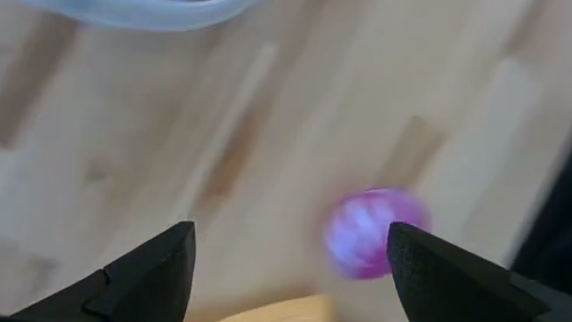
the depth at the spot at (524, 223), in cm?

I'd say 29.1 centimeters.

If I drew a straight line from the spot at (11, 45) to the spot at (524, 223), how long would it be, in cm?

It's about 34.5 centimeters.

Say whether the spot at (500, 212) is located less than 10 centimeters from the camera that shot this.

No.

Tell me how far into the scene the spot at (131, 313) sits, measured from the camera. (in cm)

It's about 6.3 centimeters away.

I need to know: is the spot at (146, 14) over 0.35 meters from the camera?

No.

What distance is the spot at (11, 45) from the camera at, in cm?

17.0 centimeters, roughly.

